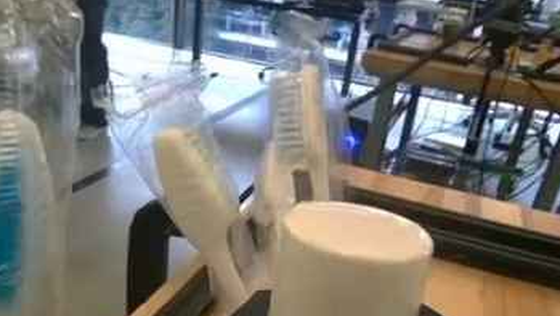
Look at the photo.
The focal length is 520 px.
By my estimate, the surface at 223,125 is 3.6m from the camera.
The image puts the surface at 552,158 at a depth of 1.6m.
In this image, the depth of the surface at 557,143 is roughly 1.6m.
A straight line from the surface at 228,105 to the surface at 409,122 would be 1.7m long.
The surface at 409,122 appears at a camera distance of 2.8m.
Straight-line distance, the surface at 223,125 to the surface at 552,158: 2.4m.
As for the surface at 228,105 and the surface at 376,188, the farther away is the surface at 228,105.
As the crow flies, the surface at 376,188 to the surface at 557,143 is 1.2m.
